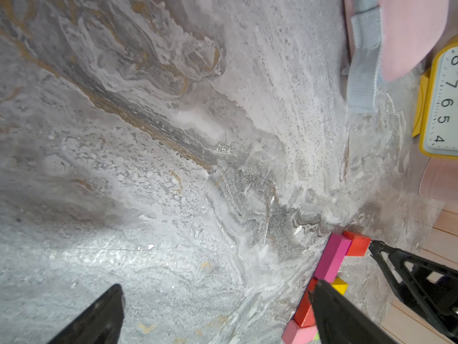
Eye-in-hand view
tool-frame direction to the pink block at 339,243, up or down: Down
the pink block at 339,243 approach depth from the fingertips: 12.4 centimeters
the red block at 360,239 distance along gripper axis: 14.6 centimeters
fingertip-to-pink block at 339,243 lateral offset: Right: 15.2 centimeters
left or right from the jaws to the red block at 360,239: Right
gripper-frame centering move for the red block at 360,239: Right: 19.8 centimeters; down: 10.6 centimeters
